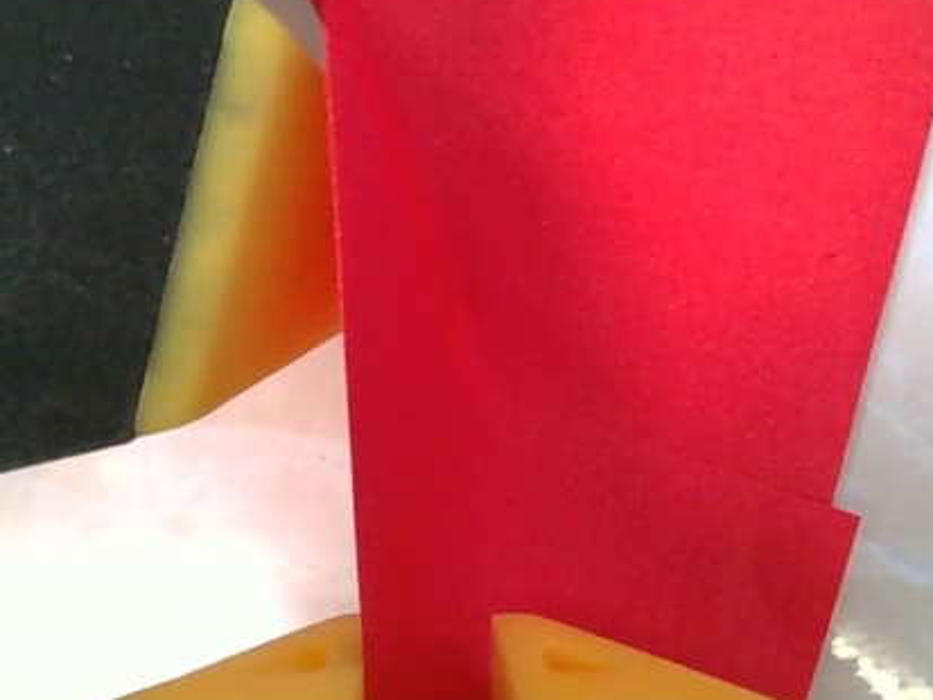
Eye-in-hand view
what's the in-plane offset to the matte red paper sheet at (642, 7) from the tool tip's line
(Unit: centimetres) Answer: Right 2.4 cm, up 6.0 cm
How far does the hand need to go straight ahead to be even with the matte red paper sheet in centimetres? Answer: 4.2 cm
